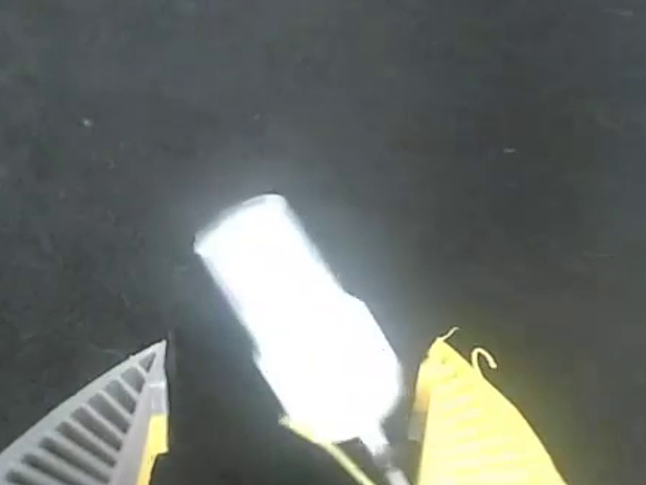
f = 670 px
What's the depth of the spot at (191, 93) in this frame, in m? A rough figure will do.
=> 0.11 m
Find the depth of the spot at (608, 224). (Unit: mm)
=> 141 mm
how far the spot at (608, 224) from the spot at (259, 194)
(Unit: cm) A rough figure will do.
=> 7 cm
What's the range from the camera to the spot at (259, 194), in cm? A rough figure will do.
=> 12 cm
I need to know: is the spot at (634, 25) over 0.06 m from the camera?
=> yes
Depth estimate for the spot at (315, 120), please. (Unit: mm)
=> 118 mm
